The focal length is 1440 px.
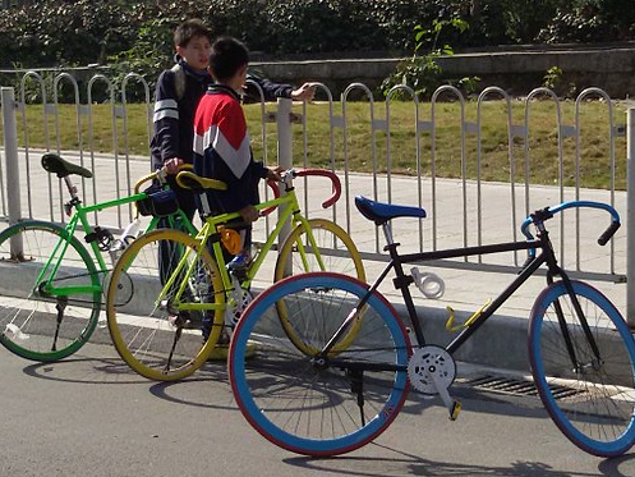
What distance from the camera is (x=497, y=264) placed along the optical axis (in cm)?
806

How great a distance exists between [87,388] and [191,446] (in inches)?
48.7

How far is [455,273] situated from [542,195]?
10.2ft

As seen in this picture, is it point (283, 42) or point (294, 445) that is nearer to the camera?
point (294, 445)

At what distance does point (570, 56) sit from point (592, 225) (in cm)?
857

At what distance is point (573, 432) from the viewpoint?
579 cm

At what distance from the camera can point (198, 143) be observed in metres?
7.10

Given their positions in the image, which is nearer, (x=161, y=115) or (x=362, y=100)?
(x=161, y=115)

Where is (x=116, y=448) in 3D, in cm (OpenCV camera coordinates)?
(-83, 87, 598)

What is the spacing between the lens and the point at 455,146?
46.0ft

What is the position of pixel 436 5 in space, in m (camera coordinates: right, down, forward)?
(1.94, -3.81, 23.49)

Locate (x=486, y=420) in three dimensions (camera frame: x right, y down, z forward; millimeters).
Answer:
(751, 807, 6405)

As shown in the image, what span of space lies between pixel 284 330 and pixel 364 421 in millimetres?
608

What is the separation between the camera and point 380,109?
1630cm

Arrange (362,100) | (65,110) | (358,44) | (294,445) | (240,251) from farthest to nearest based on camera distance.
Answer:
1. (358,44)
2. (362,100)
3. (65,110)
4. (240,251)
5. (294,445)

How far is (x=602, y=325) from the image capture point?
19.6 ft

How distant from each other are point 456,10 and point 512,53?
12.7 feet

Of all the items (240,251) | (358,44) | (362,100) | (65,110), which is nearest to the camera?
(240,251)

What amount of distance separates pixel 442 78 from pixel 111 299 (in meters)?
12.1

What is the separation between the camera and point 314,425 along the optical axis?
5.92 m

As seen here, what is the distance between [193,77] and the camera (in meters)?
7.67

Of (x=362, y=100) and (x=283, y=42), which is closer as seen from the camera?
(x=362, y=100)

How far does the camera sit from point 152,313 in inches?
302
